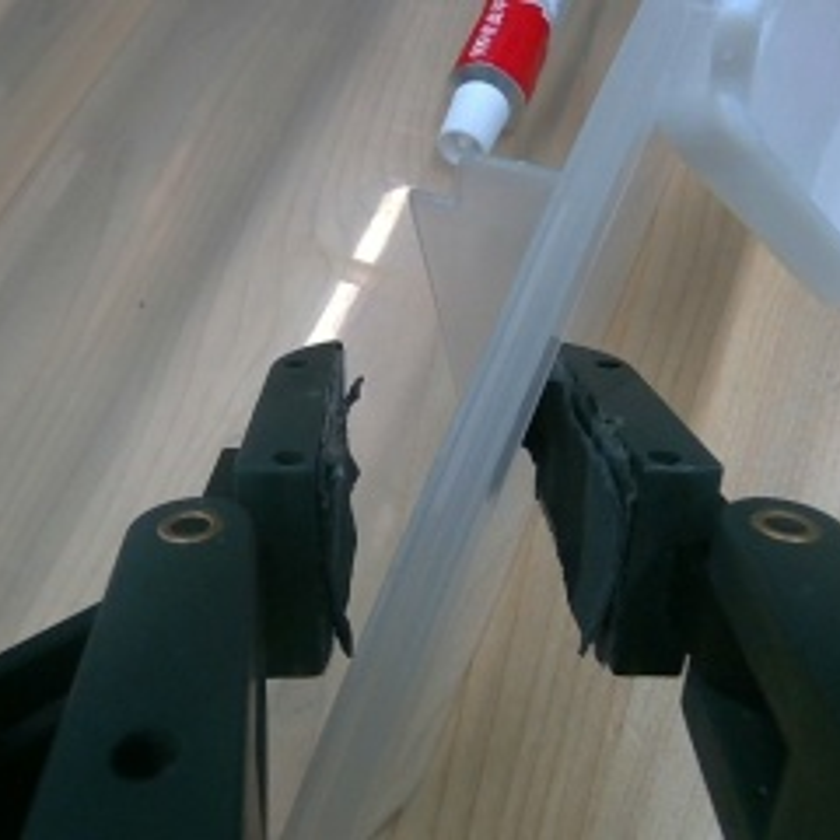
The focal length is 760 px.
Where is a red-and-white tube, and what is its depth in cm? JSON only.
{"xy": [498, 68], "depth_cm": 18.6}
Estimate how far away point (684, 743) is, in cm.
14.5
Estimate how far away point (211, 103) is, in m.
0.228
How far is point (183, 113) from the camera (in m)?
0.228
